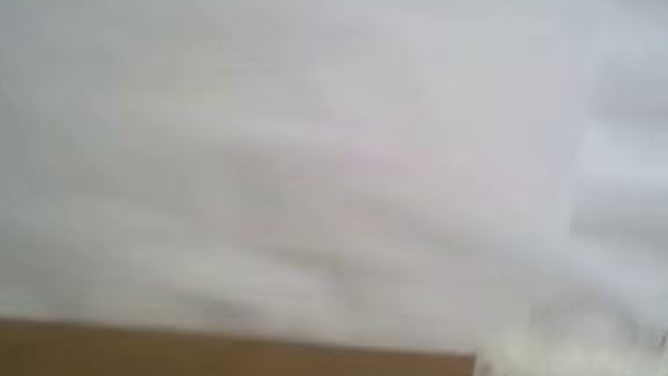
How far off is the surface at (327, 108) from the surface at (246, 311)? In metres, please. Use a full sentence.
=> The distance of the surface at (246, 311) from the surface at (327, 108) is about 0.200 m.
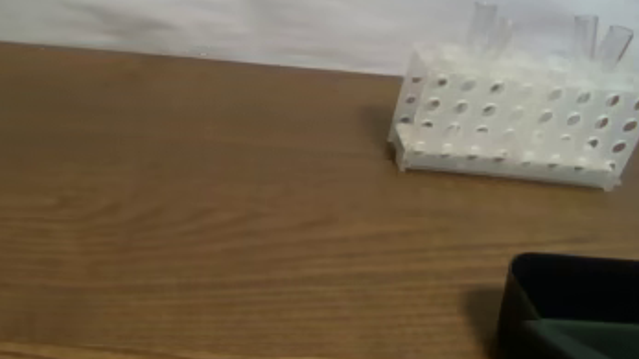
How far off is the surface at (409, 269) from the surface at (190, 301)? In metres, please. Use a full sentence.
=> The distance of the surface at (190, 301) from the surface at (409, 269) is about 0.143 m.
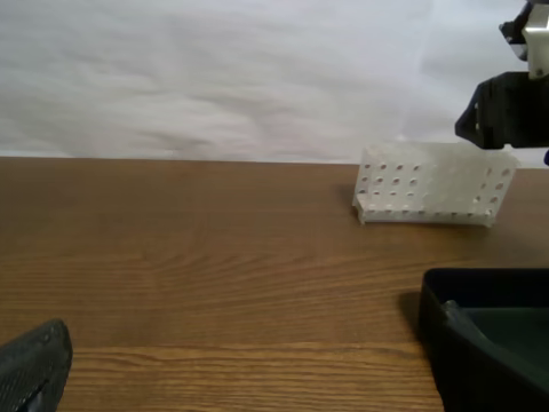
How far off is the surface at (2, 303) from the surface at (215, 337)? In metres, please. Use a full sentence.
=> The distance of the surface at (215, 337) from the surface at (2, 303) is about 0.201 m.
